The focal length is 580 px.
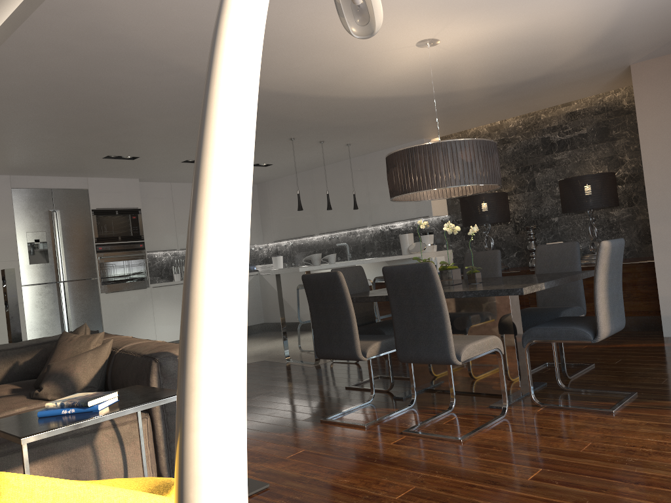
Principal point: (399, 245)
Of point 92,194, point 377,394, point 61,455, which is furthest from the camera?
point 92,194

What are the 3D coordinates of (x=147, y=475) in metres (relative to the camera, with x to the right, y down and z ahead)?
(-1.15, 1.05, 2.64)

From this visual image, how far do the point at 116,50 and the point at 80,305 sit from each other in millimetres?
4842

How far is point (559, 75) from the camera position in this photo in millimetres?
5359

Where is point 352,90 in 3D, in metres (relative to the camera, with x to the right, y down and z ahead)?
(-0.41, -1.37, 5.06)

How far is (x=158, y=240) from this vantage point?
852 centimetres

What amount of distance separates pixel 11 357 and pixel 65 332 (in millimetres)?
672

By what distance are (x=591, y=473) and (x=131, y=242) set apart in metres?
7.19

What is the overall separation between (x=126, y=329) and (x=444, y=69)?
18.7ft

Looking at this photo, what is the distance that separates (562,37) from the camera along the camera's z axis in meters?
4.34

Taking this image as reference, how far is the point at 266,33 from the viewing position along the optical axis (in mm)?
3636

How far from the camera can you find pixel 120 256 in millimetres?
7775

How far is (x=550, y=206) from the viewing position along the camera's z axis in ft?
22.6

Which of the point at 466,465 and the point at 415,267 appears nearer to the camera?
the point at 466,465

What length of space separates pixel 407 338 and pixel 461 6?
205 cm

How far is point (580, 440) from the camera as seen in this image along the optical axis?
286cm

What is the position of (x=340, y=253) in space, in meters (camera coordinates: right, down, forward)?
(-0.93, 0.12, 9.21)

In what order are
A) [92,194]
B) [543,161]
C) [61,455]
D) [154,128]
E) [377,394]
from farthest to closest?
1. [92,194]
2. [543,161]
3. [154,128]
4. [377,394]
5. [61,455]

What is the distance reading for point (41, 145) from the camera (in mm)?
5728

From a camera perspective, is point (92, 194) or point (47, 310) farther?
point (92, 194)

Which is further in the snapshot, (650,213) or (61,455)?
(650,213)

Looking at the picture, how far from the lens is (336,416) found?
3.81m

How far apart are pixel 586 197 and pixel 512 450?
3766mm
